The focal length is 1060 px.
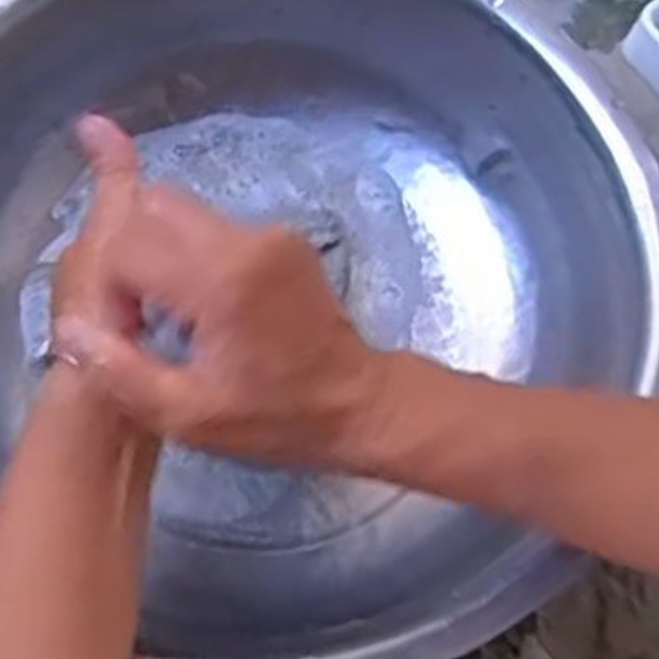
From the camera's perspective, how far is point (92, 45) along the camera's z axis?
0.537m

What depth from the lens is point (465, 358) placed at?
0.554 meters

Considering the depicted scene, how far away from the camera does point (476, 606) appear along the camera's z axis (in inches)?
16.36

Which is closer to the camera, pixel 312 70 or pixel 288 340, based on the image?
pixel 288 340

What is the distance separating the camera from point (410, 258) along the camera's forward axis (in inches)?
22.70

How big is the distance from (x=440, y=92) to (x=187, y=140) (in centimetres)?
14.2

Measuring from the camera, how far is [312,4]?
21.42 inches

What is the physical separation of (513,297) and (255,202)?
14.7 cm

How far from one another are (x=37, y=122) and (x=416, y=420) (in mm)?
282

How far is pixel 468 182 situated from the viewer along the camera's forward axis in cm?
57.7

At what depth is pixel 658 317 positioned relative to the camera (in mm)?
459

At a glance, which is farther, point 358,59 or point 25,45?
point 358,59

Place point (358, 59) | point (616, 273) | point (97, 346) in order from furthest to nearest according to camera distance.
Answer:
point (358, 59)
point (616, 273)
point (97, 346)

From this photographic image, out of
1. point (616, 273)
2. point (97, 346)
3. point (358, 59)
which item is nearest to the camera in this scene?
point (97, 346)

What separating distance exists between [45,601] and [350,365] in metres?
0.126

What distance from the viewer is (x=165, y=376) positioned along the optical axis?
0.347 m

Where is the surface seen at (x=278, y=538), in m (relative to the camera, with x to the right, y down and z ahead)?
(-0.025, 0.100, 0.520)

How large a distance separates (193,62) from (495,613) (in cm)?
32.8

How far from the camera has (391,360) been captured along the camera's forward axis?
1.240ft

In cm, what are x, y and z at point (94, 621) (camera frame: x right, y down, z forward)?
(-7.7, 9.5, 35.1)

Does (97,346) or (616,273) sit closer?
(97,346)

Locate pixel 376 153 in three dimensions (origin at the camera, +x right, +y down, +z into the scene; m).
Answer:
(0.026, -0.098, 0.587)

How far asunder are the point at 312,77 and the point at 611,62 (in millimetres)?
183
